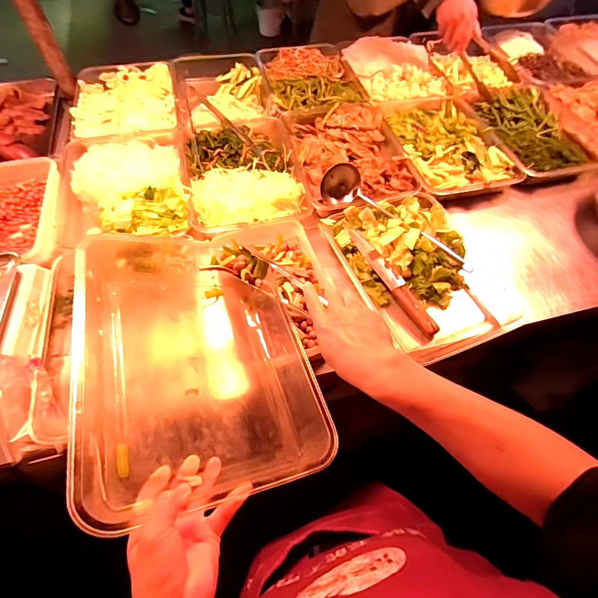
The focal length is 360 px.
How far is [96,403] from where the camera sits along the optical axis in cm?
37.9

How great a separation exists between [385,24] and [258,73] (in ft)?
1.68

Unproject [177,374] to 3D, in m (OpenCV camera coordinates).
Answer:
(-0.227, 0.141, 0.665)

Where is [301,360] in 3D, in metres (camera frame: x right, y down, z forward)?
(0.003, 0.081, 0.468)

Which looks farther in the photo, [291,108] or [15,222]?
[291,108]

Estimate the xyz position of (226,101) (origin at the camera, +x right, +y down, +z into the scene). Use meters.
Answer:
(-0.189, -0.516, 0.929)

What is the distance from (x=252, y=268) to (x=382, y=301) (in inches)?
10.50

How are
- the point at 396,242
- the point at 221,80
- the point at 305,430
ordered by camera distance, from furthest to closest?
the point at 221,80 > the point at 396,242 > the point at 305,430

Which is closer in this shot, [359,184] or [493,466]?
[493,466]

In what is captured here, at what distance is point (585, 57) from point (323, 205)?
960mm

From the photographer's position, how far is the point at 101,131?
860mm

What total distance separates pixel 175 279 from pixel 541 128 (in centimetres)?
94.9

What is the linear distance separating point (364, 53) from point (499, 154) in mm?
499

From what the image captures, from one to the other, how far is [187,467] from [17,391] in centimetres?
31.9

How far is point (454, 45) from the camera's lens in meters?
0.88

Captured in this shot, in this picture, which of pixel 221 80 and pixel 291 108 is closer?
pixel 291 108

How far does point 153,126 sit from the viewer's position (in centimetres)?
89.1

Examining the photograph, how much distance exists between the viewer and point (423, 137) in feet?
2.90

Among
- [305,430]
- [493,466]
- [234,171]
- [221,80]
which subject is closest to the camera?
[493,466]

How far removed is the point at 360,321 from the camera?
0.41 metres

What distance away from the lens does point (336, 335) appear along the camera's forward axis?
15.72 inches

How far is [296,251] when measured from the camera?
2.273 feet

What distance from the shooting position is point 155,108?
910mm
